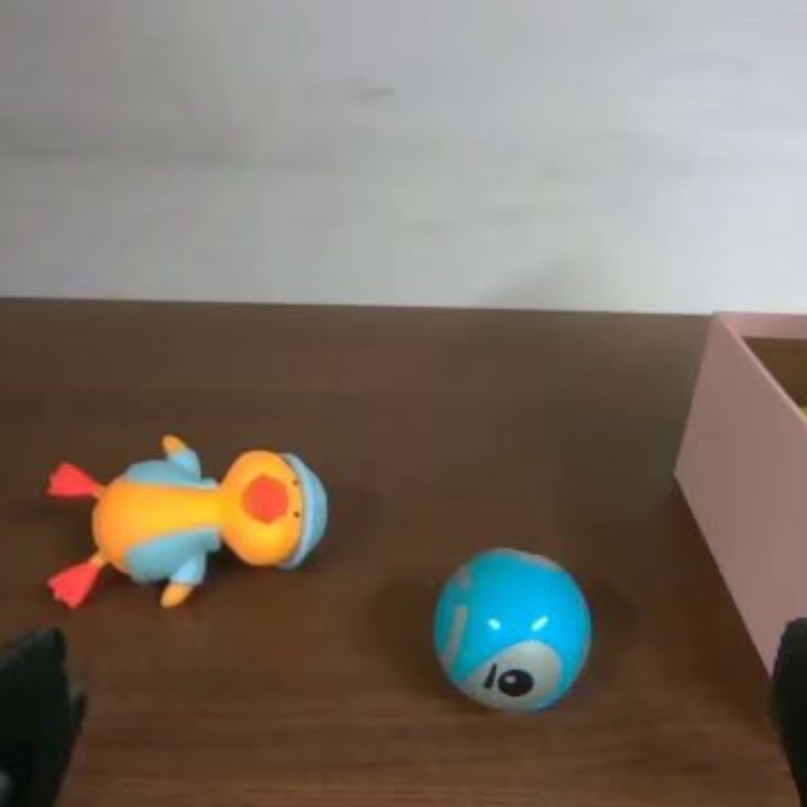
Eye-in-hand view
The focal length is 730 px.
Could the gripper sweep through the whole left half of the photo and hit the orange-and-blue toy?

Yes.

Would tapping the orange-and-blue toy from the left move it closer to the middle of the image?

Yes.

